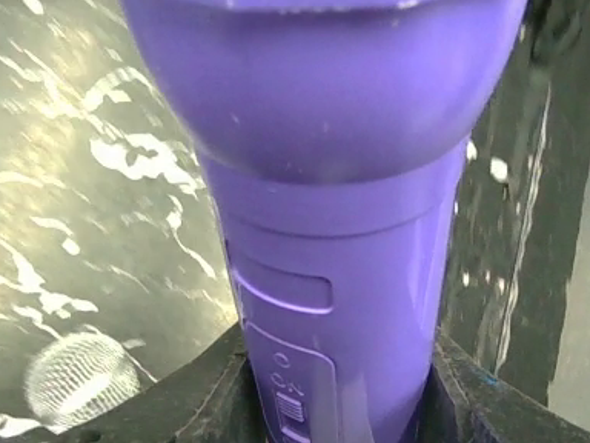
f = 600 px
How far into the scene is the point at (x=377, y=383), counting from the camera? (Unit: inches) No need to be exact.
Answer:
About 4 inches
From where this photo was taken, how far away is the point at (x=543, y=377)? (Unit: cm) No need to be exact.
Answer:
About 44 centimeters
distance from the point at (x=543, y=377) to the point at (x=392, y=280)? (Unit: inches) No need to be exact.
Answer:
About 16 inches
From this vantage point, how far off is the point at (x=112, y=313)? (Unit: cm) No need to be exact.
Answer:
About 34 centimeters
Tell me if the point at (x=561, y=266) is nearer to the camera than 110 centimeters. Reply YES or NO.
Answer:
YES
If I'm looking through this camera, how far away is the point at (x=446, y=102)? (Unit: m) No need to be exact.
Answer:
About 0.06 meters
